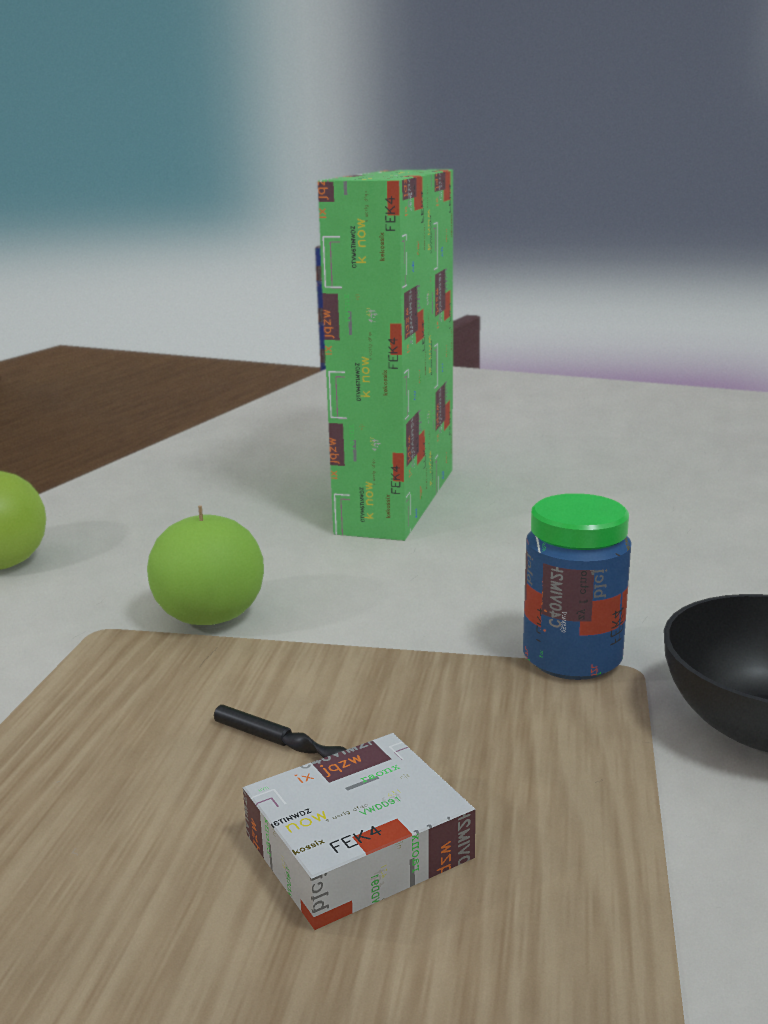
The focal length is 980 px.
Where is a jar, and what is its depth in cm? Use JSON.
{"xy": [576, 585], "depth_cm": 55.6}
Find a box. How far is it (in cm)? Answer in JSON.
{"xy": [358, 827], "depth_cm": 42.1}
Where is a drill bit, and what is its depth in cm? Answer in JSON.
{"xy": [271, 731], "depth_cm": 52.6}
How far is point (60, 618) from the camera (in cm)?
67.8
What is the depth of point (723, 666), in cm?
57.1
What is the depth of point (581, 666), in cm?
57.4
